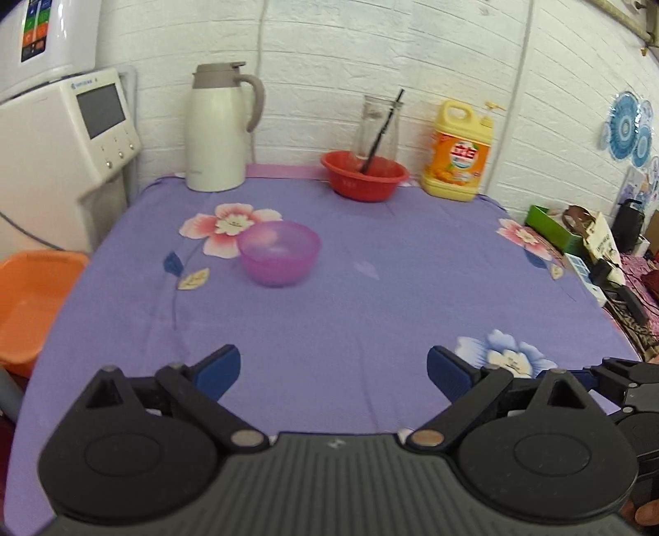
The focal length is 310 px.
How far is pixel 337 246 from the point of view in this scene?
44.4 centimetres

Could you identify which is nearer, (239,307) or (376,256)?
(239,307)

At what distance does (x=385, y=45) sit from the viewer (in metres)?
0.538

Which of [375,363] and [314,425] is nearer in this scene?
[314,425]

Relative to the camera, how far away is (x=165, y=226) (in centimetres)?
42.6

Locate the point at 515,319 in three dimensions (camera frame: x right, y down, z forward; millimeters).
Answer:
(242, 63, 369)

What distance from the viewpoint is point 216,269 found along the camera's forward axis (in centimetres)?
36.4

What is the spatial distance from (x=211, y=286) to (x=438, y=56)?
68.7cm

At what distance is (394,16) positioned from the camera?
49.2 cm

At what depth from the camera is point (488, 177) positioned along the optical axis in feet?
2.584

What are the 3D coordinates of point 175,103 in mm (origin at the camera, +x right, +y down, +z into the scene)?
(-361, -373, 529)

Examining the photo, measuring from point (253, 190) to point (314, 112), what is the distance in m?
0.230

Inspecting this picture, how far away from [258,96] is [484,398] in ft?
1.813

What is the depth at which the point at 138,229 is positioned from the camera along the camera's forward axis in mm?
409

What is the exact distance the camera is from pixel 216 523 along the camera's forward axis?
0.034m

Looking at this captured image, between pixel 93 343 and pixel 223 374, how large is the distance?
0.243 m

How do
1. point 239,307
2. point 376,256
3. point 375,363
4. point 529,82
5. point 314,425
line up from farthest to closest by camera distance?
point 529,82
point 376,256
point 239,307
point 375,363
point 314,425
